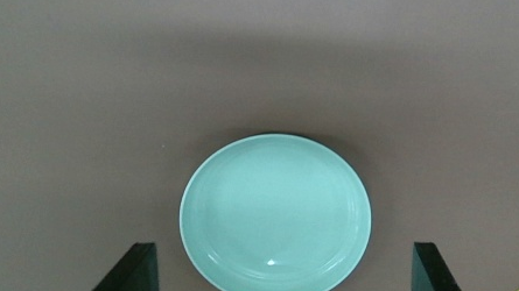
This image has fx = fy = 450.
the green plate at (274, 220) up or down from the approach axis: Down.
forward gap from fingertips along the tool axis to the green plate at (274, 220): 315 millimetres.
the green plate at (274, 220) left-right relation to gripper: Left.
